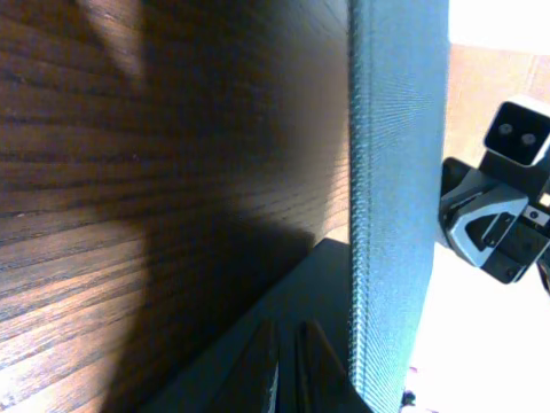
Quick one: depth of point 143,298?
12.0 centimeters.
how far away is point 452,52 from the camera in this shot
86.4 centimeters.
Depth to point 17,224, please.
7.8 centimeters.
